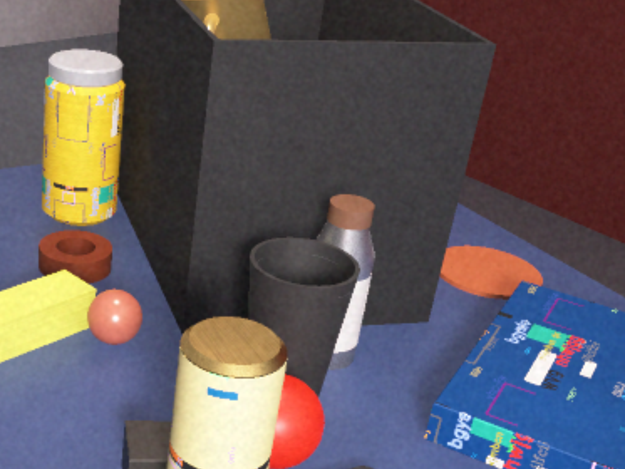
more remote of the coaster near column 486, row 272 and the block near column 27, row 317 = coaster
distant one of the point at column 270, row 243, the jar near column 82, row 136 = jar near column 82, row 136
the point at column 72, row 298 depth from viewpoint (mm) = 717
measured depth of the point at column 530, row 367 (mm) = 732
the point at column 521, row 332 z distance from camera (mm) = 776
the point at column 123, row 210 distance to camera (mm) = 937
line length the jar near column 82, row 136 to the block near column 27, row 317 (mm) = 216
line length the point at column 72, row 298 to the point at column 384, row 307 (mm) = 242
